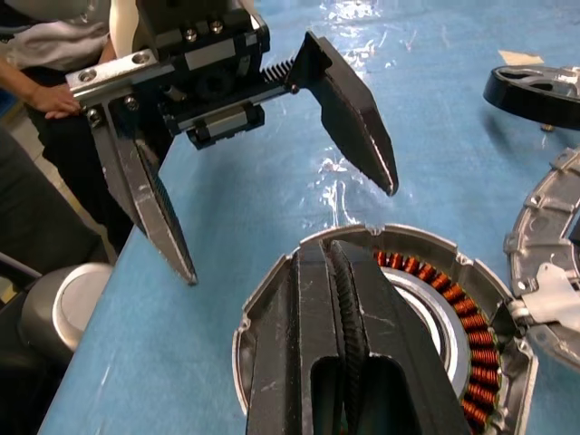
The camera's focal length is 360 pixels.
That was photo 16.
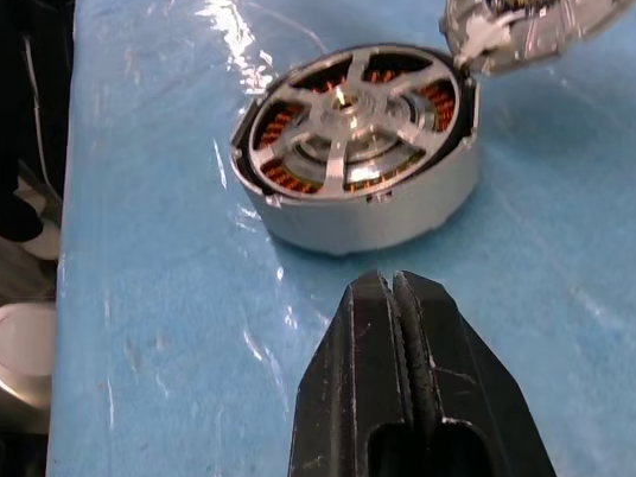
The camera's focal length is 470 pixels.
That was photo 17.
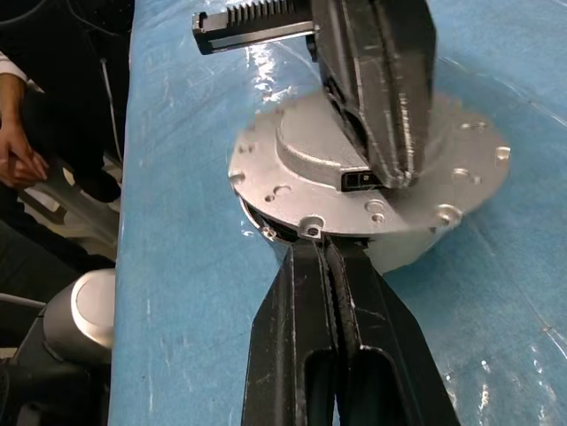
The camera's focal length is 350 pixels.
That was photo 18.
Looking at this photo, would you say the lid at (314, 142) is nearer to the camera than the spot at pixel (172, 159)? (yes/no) Yes
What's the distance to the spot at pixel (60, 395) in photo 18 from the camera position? Roughly 0.261 m
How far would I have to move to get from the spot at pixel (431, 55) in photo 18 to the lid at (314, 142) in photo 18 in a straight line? Roughly 0.042 m
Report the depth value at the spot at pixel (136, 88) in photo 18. Roughly 0.362 m
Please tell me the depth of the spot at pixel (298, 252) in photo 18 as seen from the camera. Roughly 0.084 m
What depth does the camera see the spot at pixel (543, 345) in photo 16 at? Roughly 0.104 m
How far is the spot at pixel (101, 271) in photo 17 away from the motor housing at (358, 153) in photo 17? Roughly 0.128 m
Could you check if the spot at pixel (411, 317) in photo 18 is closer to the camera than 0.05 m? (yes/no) No
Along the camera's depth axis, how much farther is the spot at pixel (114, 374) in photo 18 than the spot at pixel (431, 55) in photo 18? Roughly 0.079 m
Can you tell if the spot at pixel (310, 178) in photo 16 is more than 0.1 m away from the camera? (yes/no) Yes
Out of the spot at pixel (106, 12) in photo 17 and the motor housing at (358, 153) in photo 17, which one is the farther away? The spot at pixel (106, 12) in photo 17
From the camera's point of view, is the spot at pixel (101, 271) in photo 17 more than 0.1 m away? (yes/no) Yes
